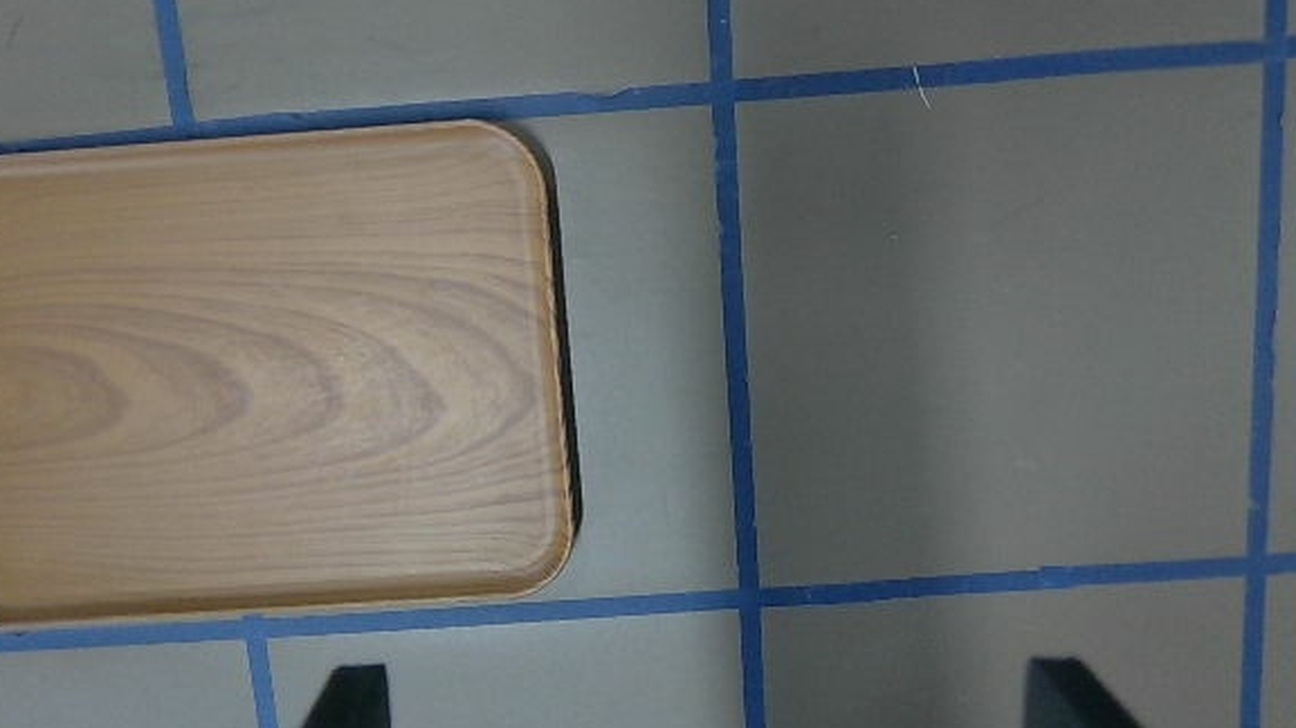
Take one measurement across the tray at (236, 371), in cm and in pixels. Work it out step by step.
True size ≈ 22.5 cm
Edges: (213, 142), (246, 608)
Size in pixels = √((246 − 213)² + (608 − 142)²) = 467 px
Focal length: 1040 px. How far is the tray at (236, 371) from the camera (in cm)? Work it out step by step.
Depth = focal length × true size ÷ size in pixels = 1040 × 22.5 ÷ 467 = 50.1 cm
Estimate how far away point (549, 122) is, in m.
0.47
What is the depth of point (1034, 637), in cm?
50.4
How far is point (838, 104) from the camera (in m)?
0.46
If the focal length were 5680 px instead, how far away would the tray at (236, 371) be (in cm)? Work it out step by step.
Depth = focal length × true size ÷ size in pixels = 5680 × 22.5 ÷ 467 = 273.7 cm
